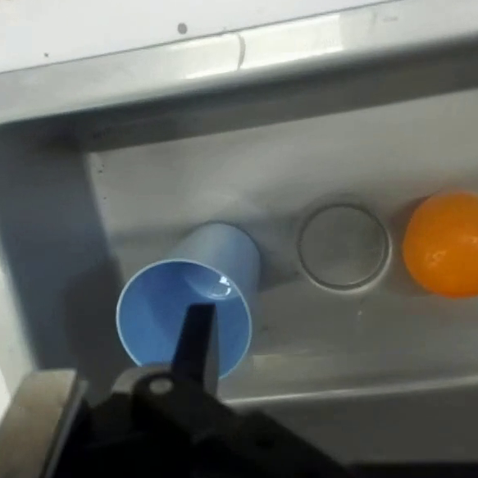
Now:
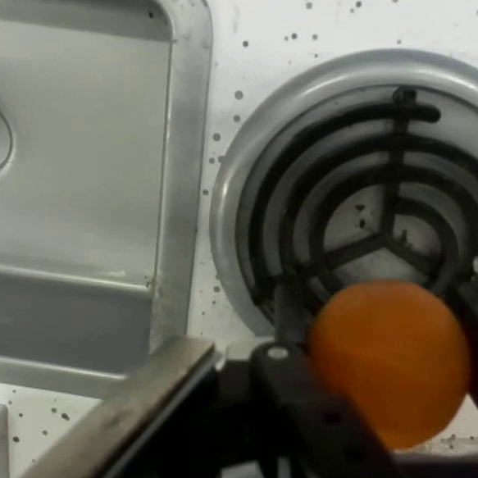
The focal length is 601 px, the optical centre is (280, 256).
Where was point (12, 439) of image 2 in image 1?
out of view
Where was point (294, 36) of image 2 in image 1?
out of view
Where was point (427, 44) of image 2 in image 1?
out of view
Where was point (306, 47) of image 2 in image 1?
out of view
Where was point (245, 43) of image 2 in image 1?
out of view
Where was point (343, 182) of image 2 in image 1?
out of view
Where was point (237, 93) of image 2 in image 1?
out of view
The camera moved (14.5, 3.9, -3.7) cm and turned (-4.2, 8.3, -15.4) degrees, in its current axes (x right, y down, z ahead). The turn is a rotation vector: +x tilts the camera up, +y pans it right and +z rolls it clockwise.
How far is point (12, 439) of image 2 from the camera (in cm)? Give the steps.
Match in image 1: out of view, so can't triangulate
Depth by eye: about 27.8 cm
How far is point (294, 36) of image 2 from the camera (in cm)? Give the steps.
Match in image 1: out of view, so can't triangulate
Depth by eye: about 20.8 cm
